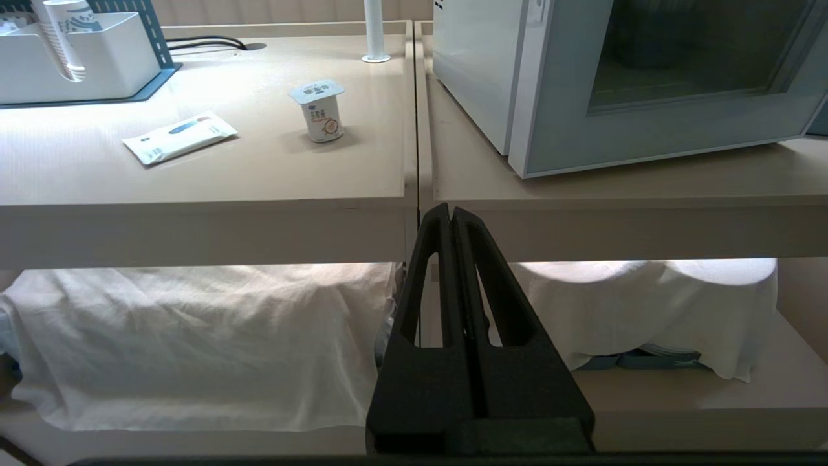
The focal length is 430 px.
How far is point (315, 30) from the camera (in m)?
0.978
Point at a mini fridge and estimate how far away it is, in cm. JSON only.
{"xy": [596, 83], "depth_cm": 43.8}
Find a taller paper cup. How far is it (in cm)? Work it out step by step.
Position in the image: (314, 96)
Edge pixels: (313, 82), (333, 139)
Span in pixels = √((333 − 313)² + (139 − 82)²) = 60 px
Actual span ≈ 7.7 cm
Distance from the camera = focal length × actual span / span in pixels = 430 × 7.7 / 60 = 55.2 cm
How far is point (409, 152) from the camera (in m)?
0.481
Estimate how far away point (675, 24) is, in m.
0.564
